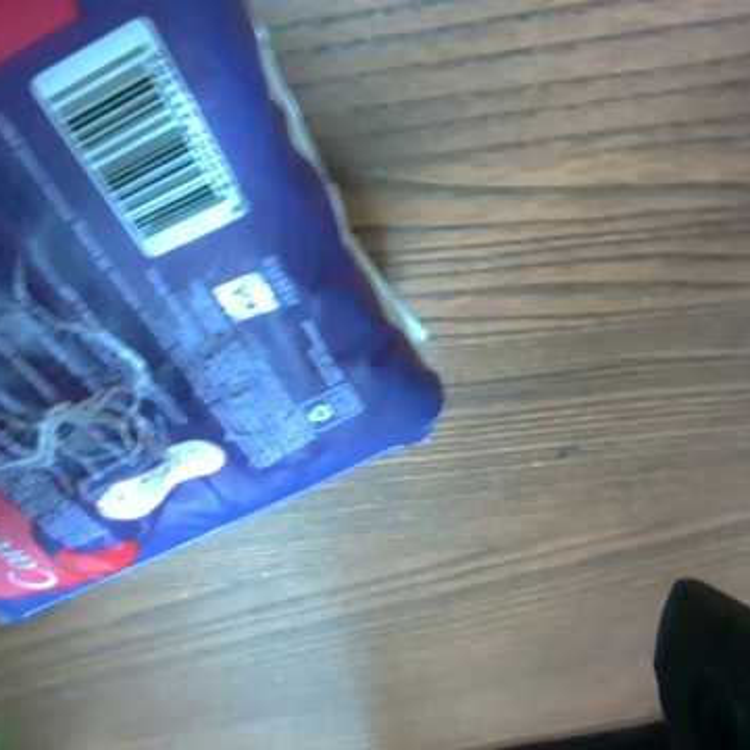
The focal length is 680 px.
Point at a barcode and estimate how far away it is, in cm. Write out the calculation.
Location: (113, 94)
Endpoints: (87, 48), (195, 238)
Size in pixels = sqrt((195 - 87)^2 + (238 - 48)^2) = 219 px
True size ≈ 3.1 cm
Distance from the camera = focal length * true size / size in pixels = 680 * 3.1 / 219 = 9.6 cm
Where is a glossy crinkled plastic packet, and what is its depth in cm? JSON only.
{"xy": [3, 288], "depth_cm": 11.0}
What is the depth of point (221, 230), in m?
0.11
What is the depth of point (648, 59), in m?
0.16
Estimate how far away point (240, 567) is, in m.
0.26
